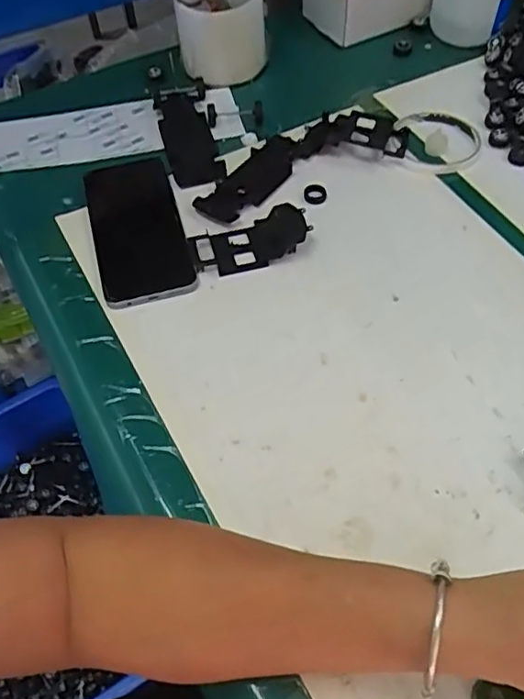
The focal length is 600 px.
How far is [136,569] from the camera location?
11.77 inches

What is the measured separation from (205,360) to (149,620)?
0.644 feet

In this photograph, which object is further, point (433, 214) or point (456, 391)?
point (433, 214)

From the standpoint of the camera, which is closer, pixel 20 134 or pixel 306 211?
pixel 306 211

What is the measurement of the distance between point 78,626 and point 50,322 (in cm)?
24.9

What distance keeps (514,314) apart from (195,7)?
16.98 inches

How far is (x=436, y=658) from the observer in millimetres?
249

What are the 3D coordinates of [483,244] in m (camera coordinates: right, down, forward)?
(0.186, -0.087, 0.513)

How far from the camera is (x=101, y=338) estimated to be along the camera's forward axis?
462 mm

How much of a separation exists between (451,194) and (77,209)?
1.089ft

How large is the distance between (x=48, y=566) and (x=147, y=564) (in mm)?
51

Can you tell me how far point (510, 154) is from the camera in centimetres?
56.4

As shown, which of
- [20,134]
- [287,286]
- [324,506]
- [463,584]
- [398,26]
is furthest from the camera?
[398,26]

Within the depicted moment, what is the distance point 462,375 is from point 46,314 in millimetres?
319

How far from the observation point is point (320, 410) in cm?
42.3

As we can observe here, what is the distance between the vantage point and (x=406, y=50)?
66.7cm

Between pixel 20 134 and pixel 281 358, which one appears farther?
pixel 20 134

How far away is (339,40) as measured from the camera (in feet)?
2.246

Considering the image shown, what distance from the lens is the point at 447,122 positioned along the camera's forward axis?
588mm

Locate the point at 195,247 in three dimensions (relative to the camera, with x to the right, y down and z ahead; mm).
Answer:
(-55, -84, 507)

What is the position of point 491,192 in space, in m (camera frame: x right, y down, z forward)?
(0.200, -0.136, 0.535)

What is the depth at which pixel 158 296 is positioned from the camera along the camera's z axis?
483mm

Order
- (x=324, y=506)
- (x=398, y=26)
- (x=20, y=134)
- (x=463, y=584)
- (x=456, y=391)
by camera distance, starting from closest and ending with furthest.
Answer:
(x=463, y=584), (x=324, y=506), (x=456, y=391), (x=20, y=134), (x=398, y=26)
